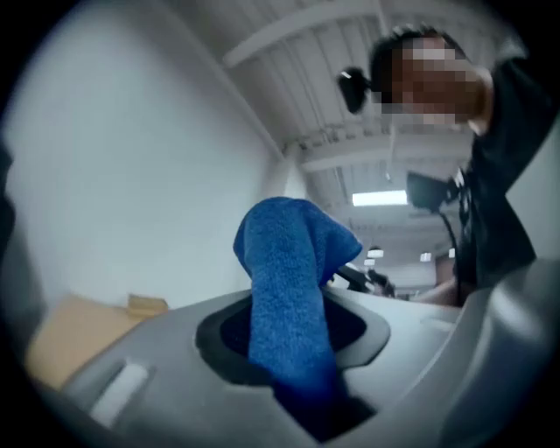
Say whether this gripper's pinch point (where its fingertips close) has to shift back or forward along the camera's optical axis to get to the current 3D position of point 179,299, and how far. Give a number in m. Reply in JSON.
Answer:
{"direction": "forward", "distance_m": 0.538}

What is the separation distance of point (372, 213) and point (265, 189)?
280.7cm

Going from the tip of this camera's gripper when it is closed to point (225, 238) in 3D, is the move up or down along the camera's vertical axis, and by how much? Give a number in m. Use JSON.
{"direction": "down", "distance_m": 0.079}

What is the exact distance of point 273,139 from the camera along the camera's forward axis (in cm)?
148.9

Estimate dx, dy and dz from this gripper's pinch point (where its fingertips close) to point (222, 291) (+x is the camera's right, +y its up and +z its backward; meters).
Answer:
(-0.504, -0.509, -0.824)

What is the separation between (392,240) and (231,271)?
464.6 cm

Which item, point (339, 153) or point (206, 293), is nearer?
point (206, 293)

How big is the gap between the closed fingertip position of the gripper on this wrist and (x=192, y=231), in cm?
93.2

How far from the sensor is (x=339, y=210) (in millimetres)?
3189

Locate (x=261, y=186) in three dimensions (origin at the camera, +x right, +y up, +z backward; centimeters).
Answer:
(-25.5, 39.6, -142.2)

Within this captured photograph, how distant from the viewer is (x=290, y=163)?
1588 millimetres

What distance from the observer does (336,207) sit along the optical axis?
10.339 ft

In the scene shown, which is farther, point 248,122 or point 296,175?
point 296,175

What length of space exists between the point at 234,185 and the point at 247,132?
25.22 inches

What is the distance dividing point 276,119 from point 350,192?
6.859ft

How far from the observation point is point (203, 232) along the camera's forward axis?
86.3 centimetres

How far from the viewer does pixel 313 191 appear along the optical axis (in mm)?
2643

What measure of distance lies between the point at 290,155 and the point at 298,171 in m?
0.256

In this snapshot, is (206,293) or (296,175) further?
(296,175)

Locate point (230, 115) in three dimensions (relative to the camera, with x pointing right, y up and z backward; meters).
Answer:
(-0.521, 1.037, -1.022)

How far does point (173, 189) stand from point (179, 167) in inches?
6.24

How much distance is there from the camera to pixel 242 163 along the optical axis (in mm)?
1195

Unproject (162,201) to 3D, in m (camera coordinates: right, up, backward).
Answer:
(-0.741, 0.126, -0.627)

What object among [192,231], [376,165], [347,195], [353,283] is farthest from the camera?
[347,195]

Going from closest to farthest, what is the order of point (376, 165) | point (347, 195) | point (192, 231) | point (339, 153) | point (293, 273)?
point (293, 273) → point (192, 231) → point (339, 153) → point (376, 165) → point (347, 195)

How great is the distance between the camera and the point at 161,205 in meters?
0.624

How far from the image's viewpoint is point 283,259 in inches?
2.91
